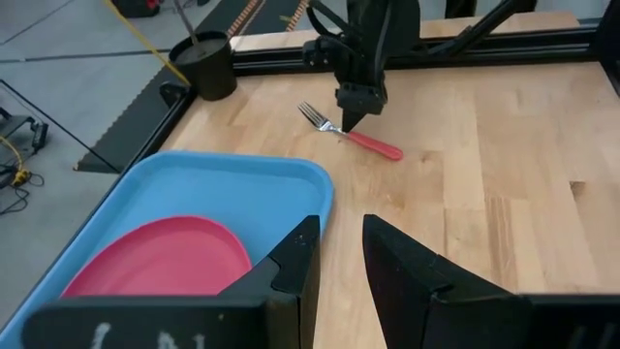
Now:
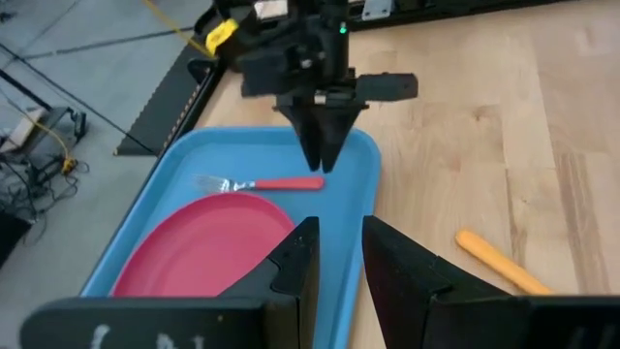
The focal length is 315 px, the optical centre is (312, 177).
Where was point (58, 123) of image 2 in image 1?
[15, 132]
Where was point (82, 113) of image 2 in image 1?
[44, 124]
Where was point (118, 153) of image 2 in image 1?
[79, 168]
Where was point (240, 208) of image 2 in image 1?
[196, 232]
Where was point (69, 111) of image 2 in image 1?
[29, 121]
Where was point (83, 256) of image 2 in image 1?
[23, 277]
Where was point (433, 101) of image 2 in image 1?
[386, 141]
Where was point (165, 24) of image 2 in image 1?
[144, 44]
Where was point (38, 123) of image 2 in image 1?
out of view
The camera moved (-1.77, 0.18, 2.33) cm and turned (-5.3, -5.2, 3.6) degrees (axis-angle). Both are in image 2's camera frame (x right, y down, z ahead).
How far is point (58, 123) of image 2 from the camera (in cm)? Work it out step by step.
Same point in image 1: (15, 132)
Lens distortion: small
Corrected for the turn = (15, 132) rotated by (5.3, 5.2, -3.6) degrees = (58, 123)
Parallax in x = 58 − 58 = 0 px, too small to triangulate
Depth by eye ≈ 265.2 cm
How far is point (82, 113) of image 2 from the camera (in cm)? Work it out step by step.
Same point in image 1: (44, 124)
Lens distortion: small
Corrected for the turn = (44, 124) rotated by (5.3, 5.2, -3.6) degrees = (83, 114)
Parallax in x = 83 − 82 = 1 px, too small to triangulate
Depth by eye ≈ 257.2 cm
